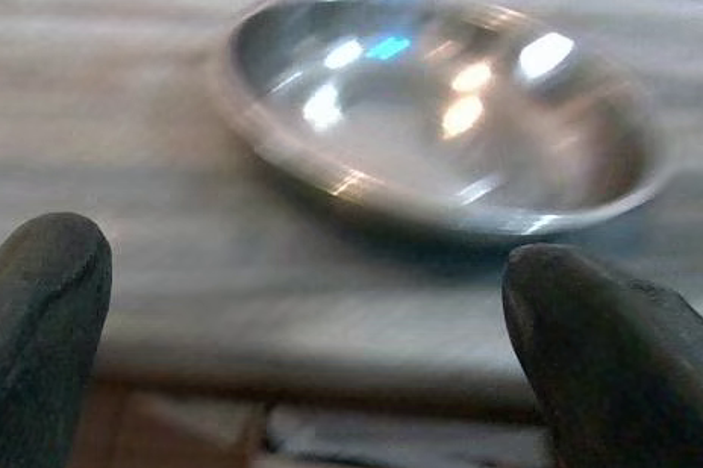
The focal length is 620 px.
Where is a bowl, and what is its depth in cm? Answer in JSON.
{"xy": [435, 112], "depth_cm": 25.0}
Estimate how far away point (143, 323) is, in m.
0.160
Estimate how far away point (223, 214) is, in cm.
19.5
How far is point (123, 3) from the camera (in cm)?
30.4
